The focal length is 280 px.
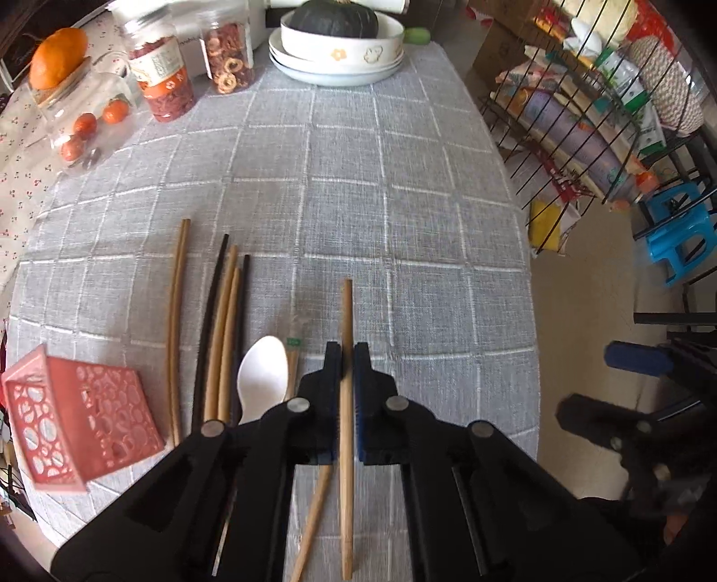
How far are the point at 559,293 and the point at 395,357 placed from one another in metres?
0.60

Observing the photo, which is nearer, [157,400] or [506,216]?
[157,400]

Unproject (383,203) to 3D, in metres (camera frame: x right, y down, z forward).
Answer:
(0.032, -0.066, 0.223)

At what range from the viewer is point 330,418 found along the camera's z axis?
76 millimetres

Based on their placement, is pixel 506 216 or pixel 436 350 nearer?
pixel 436 350

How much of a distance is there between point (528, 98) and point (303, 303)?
45.9 cm

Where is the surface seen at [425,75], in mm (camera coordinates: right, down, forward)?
(113, -294, 299)

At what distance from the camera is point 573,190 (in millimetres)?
399

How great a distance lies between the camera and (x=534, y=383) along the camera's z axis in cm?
18.7

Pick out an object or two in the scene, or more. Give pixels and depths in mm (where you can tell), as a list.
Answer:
- white grid [359, 188]: 224 mm
- bright blue plastic stool [681, 233]
- pink basket [85, 421]

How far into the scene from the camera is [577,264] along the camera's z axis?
0.56m

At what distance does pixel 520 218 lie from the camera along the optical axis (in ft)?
0.79

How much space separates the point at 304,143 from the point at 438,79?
0.801ft

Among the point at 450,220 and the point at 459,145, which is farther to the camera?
the point at 459,145

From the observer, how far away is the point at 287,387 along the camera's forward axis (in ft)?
0.53

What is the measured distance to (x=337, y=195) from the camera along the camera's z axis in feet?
0.72

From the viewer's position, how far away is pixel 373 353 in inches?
7.31

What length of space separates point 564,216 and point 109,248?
70.7 centimetres
